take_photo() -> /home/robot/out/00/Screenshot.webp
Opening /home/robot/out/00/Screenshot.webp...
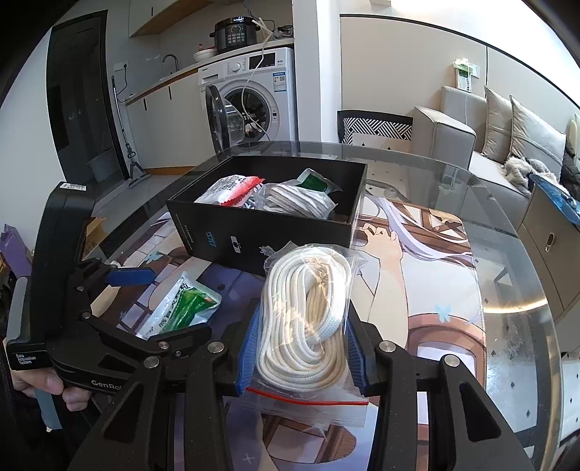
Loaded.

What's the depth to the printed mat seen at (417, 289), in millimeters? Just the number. 182
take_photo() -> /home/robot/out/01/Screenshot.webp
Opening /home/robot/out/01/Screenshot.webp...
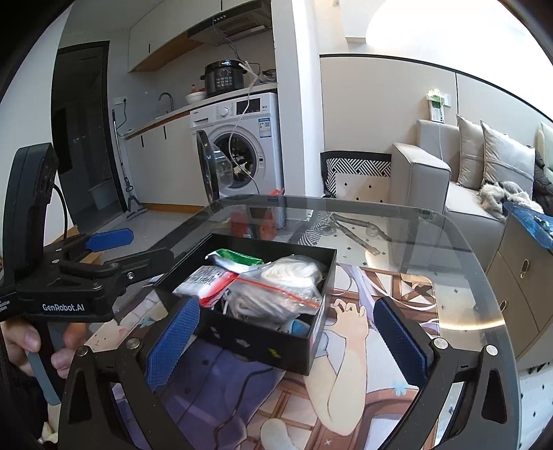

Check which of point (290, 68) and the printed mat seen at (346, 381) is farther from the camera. point (290, 68)
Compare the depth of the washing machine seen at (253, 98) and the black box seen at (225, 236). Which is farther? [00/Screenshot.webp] washing machine
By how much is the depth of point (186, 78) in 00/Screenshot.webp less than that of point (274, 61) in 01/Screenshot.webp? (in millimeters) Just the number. 216
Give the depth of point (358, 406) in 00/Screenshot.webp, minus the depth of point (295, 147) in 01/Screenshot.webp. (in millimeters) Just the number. -949
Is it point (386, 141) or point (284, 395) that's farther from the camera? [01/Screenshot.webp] point (386, 141)
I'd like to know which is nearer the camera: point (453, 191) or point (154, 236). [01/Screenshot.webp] point (453, 191)
